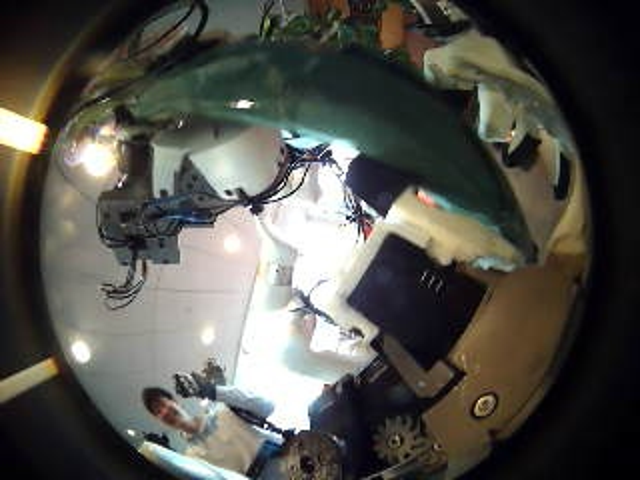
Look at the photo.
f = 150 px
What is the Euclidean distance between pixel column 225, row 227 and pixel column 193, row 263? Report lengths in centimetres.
72.1 cm
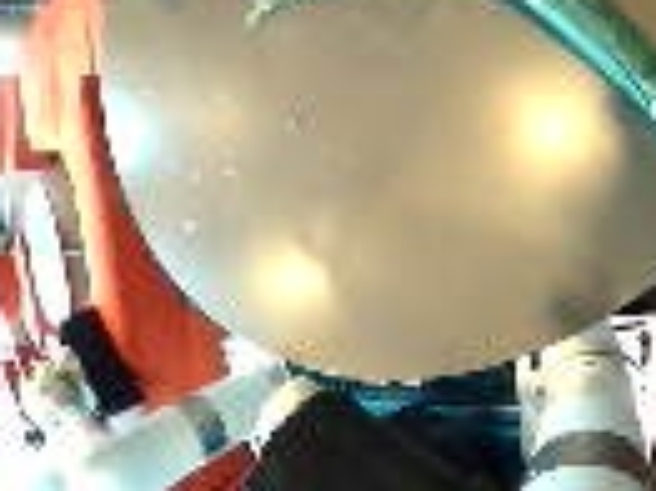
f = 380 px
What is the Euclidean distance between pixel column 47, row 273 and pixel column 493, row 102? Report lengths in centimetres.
248.2 cm
